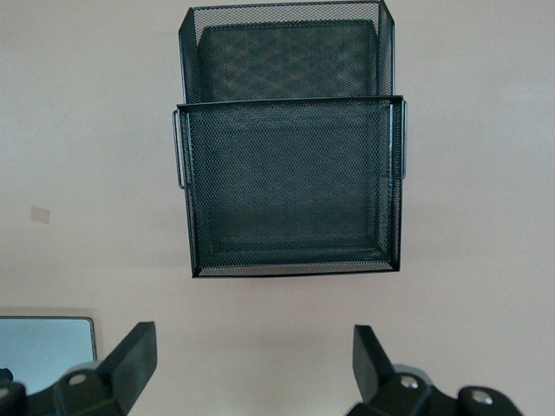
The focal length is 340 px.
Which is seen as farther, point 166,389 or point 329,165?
point 166,389

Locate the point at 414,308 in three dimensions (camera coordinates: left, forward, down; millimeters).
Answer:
(-227, 565, 169)

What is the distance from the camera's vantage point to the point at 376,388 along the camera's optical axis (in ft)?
0.369

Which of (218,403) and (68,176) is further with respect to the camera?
(218,403)

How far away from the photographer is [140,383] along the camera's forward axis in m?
0.134

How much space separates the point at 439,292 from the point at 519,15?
0.440m

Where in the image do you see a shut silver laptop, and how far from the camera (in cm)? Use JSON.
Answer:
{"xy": [43, 352], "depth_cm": 57.9}

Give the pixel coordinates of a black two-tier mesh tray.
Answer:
(290, 182)

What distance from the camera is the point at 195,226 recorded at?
0.409m

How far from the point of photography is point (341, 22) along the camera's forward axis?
1.604ft

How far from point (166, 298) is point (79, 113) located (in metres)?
0.327

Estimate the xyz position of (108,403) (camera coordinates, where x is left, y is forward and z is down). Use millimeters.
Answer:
(47, 92, 54)

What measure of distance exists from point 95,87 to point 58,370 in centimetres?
48.9

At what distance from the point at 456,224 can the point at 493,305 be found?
159 mm

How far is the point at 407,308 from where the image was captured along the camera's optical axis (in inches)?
22.24

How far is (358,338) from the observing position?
13.8cm

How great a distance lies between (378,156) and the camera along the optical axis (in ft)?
1.471

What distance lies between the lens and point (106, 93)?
0.511 m

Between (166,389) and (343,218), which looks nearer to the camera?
(343,218)
